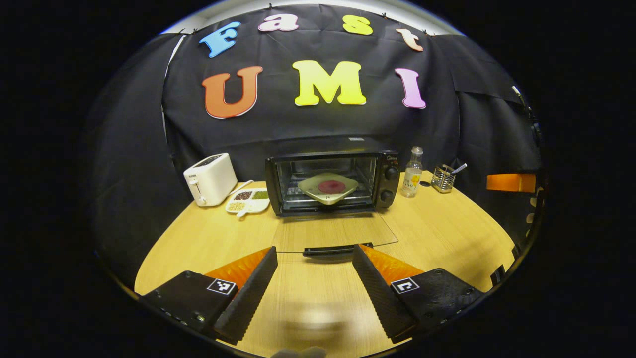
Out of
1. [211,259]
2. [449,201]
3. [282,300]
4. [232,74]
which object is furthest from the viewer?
[232,74]

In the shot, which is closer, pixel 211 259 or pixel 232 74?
pixel 211 259

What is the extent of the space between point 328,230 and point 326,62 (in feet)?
2.484

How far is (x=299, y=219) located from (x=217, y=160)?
356 millimetres

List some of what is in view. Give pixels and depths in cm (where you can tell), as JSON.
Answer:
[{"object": "dark red round food", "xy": [332, 187], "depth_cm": 43.2}, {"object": "white toaster", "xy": [210, 179], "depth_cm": 41.6}, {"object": "wire holder", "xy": [442, 177]}, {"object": "small clear bottle", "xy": [412, 173]}]

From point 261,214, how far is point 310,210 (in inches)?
5.82

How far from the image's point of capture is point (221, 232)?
34.6 centimetres

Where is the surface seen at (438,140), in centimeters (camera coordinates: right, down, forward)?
(69.7, -27.4, 67.5)

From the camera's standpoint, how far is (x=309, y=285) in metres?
0.223

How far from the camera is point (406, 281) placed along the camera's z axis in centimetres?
6.5

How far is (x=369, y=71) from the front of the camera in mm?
536

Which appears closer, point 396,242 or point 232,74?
point 396,242

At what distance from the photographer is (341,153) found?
0.332 meters

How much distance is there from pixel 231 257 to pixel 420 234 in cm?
44.2

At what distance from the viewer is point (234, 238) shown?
33.2 cm

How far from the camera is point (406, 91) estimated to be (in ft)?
1.838

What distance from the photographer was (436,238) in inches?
11.23

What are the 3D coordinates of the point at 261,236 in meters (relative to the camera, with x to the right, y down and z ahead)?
(-0.130, 0.147, 0.344)
